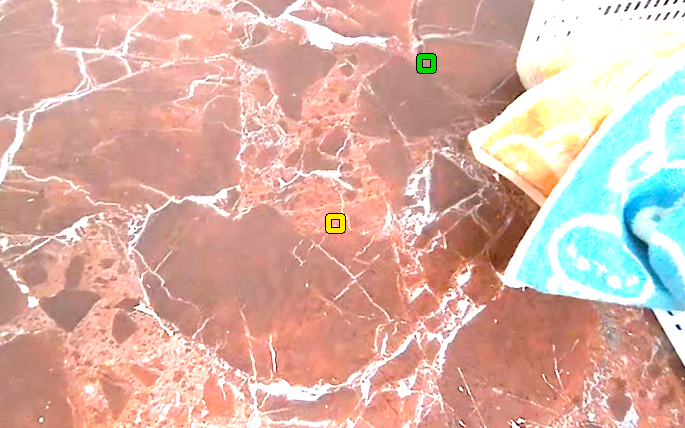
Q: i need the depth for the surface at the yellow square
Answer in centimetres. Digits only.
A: 36.4
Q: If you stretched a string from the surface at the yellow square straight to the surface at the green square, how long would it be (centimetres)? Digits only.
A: 16.1
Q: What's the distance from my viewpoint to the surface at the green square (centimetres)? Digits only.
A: 44.8
